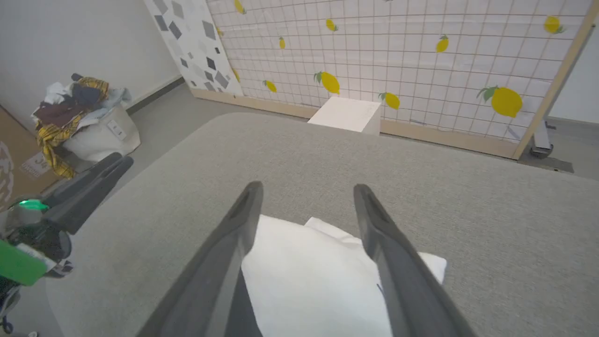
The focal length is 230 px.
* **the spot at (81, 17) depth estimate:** 146.2cm.
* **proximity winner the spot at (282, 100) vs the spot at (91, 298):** The spot at (91, 298).
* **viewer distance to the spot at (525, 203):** 27.0cm.
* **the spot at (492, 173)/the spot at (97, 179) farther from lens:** The spot at (492, 173).
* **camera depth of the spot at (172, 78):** 199.3cm.
